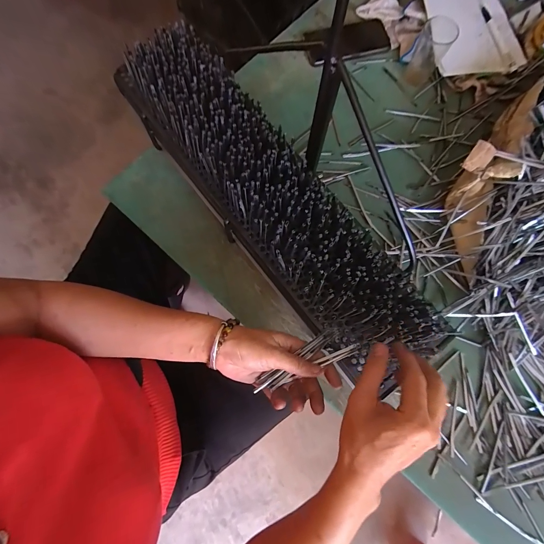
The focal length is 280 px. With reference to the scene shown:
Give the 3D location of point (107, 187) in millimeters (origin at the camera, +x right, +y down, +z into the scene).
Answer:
(-283, -142, 490)

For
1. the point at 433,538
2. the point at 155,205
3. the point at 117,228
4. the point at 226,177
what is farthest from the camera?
the point at 433,538

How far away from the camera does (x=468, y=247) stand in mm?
439

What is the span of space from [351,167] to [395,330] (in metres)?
0.32

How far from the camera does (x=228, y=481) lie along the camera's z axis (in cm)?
89.2

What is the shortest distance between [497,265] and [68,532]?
56.6cm

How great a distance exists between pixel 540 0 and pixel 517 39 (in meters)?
0.12

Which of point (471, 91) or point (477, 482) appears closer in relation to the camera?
point (477, 482)

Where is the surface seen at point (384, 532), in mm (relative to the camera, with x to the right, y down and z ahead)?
(376, 869, 876)

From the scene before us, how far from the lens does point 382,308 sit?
12.67 inches

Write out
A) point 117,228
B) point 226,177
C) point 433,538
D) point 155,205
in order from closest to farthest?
point 226,177 < point 155,205 < point 117,228 < point 433,538

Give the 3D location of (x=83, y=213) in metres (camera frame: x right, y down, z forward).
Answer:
(-0.810, -0.247, 1.219)

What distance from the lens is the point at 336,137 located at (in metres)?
0.53

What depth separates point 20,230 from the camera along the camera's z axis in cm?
124.9

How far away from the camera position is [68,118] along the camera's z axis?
4.725ft

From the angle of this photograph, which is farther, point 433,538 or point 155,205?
point 433,538

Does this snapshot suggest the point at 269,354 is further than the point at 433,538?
No

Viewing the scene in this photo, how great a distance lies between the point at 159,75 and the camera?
413 mm

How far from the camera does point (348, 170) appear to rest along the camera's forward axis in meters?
0.51

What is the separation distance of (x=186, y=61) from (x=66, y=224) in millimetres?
1124

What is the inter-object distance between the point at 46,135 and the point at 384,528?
219.8 centimetres

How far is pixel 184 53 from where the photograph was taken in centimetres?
41.7

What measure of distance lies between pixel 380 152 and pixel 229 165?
1.000ft
